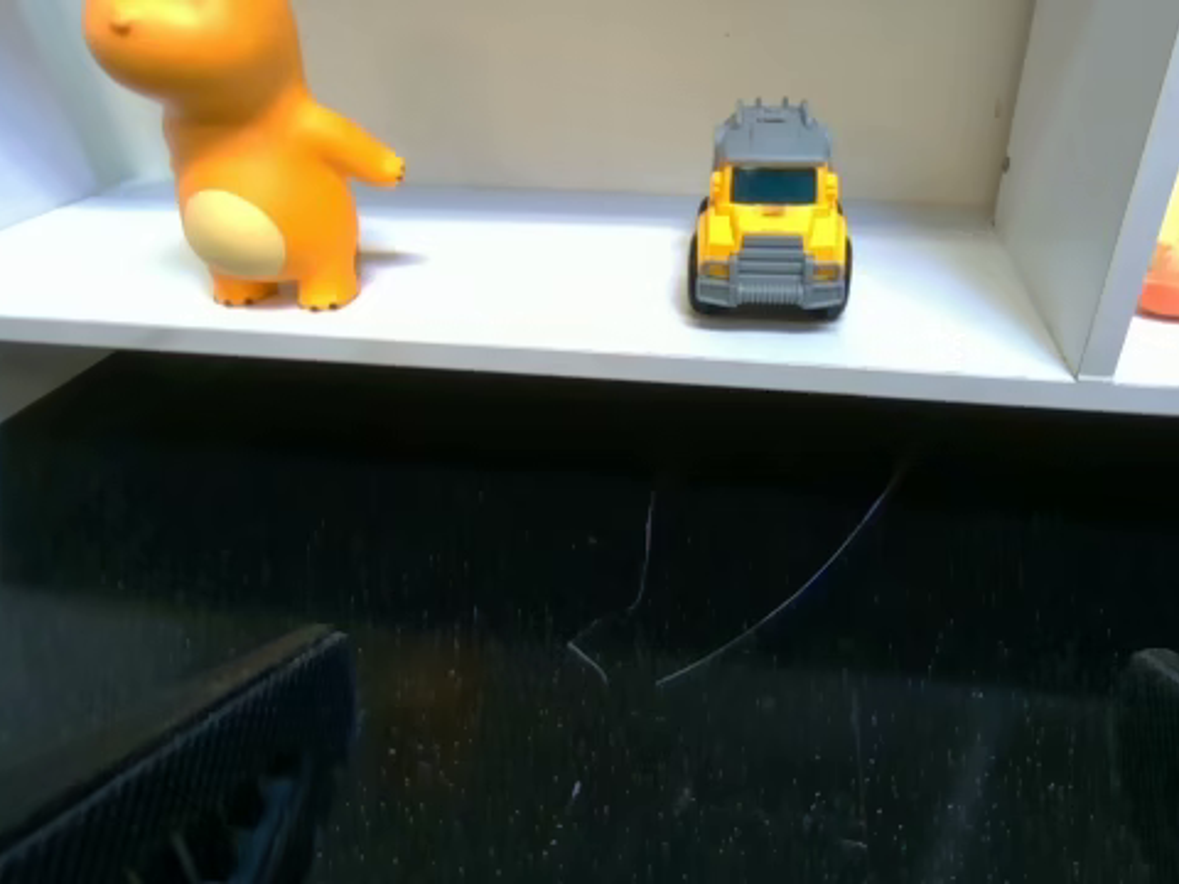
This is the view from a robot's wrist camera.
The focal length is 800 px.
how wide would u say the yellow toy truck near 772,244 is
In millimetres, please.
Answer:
The yellow toy truck near 772,244 is roughly 52 mm across.
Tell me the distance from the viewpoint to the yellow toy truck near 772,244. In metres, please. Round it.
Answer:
The camera sees the yellow toy truck near 772,244 at a depth of 0.29 m.
